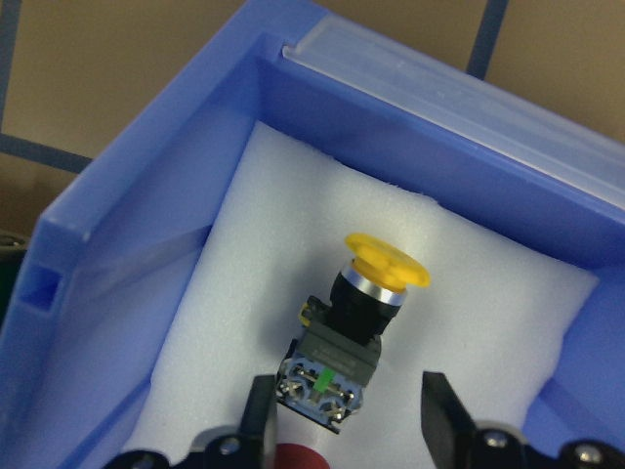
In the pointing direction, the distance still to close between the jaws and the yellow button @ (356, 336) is three centimetres.
